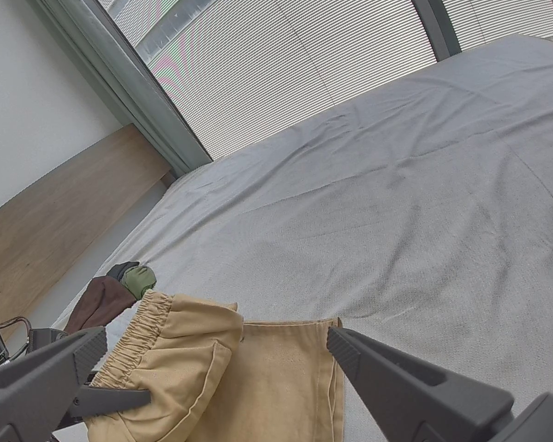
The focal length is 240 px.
Depth to pixel (216, 162), please. 126.4 cm from the camera.
Tell me the distance between pixel (91, 4) and pixel (357, 111). Best guess: 161.2 cm.
what's the real distance pixel (179, 0) to pixel (260, 96) Best guess: 68.6 cm.
Would you say pixel (91, 4) sits under 61 cm away from the camera? Answer yes or no. No.
Distance of pixel (417, 214) relative to pixel (216, 162)? approx 111.1 cm
